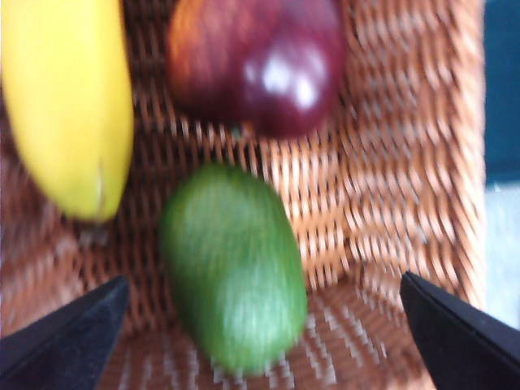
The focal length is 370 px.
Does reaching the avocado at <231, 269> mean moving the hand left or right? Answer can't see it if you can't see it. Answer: Left.
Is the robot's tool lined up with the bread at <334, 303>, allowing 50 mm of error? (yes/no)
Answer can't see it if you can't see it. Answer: can't see it
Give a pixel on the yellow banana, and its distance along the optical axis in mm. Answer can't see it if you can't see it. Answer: <68, 105>, 116 mm
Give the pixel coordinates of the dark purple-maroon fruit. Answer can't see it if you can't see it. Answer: <265, 62>
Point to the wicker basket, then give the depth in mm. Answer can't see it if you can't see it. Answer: <390, 162>, 162 mm
